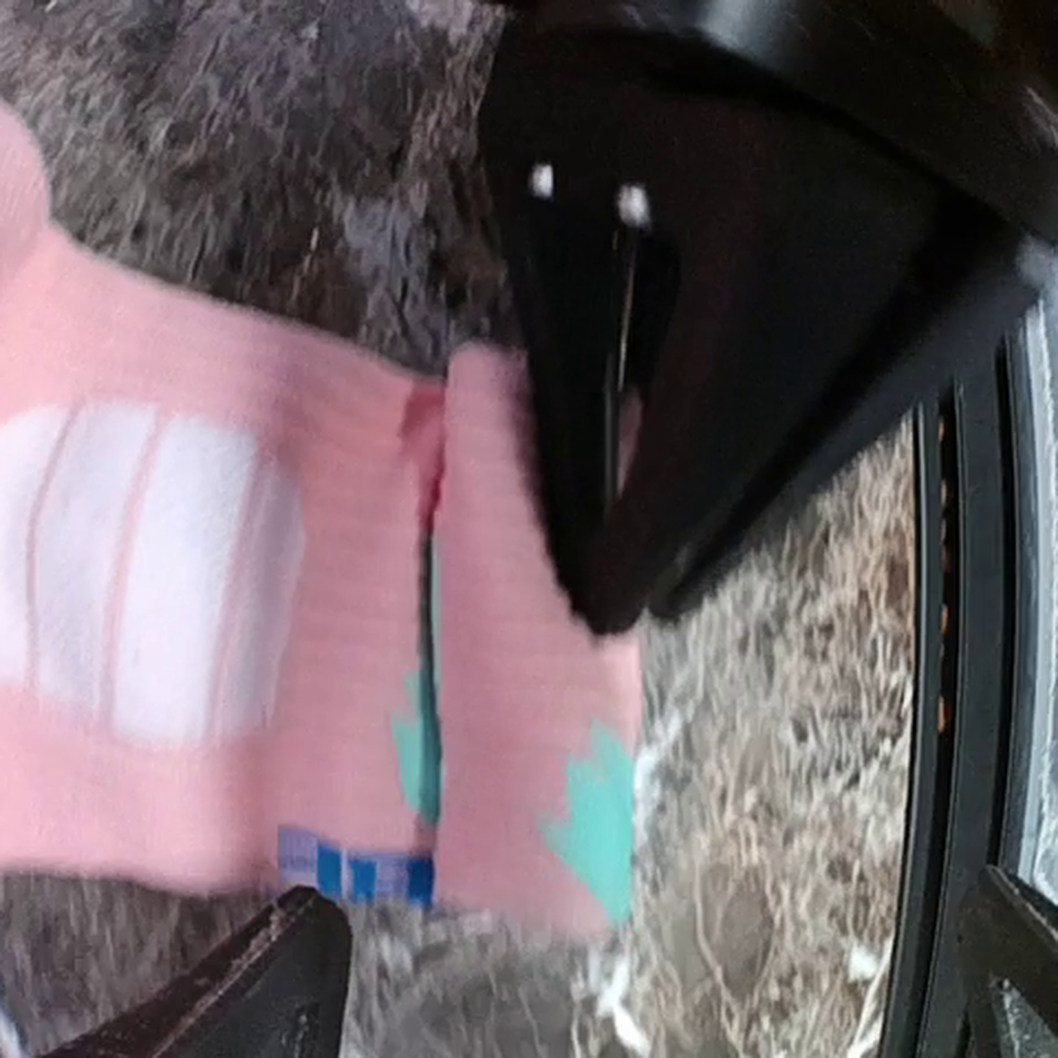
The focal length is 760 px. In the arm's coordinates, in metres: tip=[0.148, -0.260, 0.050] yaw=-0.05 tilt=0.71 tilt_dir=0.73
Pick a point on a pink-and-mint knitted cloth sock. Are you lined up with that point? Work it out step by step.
Pink-and-mint knitted cloth sock: at (208, 693)
Spot straight below the gripper: (539, 849)
Offset right in the image ≈ -0.055 m
Offset up in the image ≈ 0.032 m
Image right, in the arm's axes = (cos(yaw), sin(yaw)) = (cos(-0.05), sin(-0.05)) = (0.999, -0.050)
Image up, in the arm's axes = (-sin(yaw), cos(yaw)) = (0.050, 0.999)
Move = offset right × image right + offset up × image up = -0.055 × (0.999, -0.050) + 0.032 × (0.050, 0.999) = (-0.053, 0.035) m
Goal = tip + move = (0.148, -0.260) + (-0.053, 0.035) = (0.095, -0.225) m
Distance to move = √((-0.053)² + 0.035²) = 0.064 m
Lined up (within 0.02 m)? 0.064 ≥ 0.02, so no
